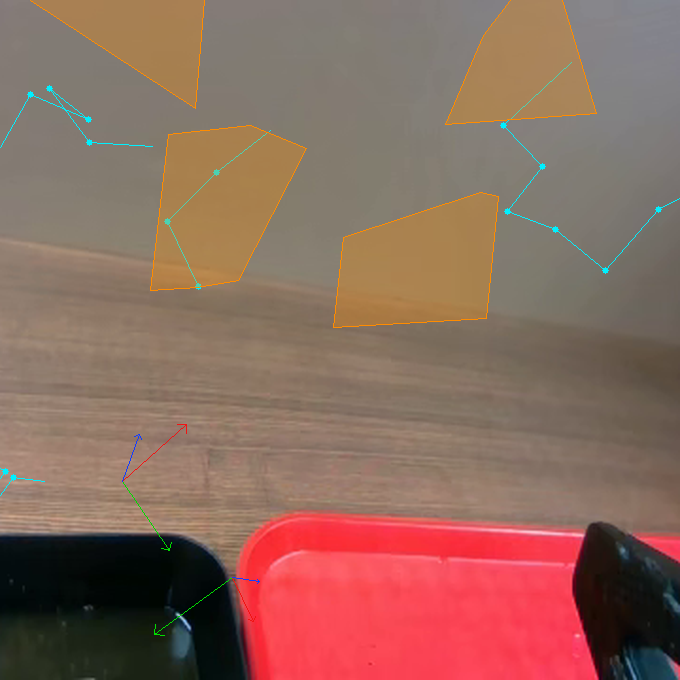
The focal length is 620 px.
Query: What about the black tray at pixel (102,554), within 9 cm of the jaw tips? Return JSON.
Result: {"estimate": false}
